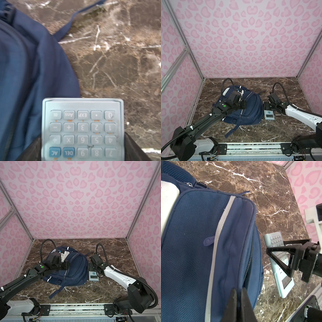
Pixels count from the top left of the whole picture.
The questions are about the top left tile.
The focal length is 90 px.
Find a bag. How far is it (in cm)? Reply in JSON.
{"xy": [2, 78], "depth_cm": 11.6}
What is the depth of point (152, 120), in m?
0.160
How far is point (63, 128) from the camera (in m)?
0.082
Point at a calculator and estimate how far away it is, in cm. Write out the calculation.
Pixel: (82, 125)
Endpoints: (41, 129), (124, 129)
Size in pixels = 124 - 41 = 83 px
True size ≈ 7.6 cm
Depth = focal length * true size / size in pixels = 90 * 7.6 / 83 = 8.2 cm
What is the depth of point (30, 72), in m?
0.128
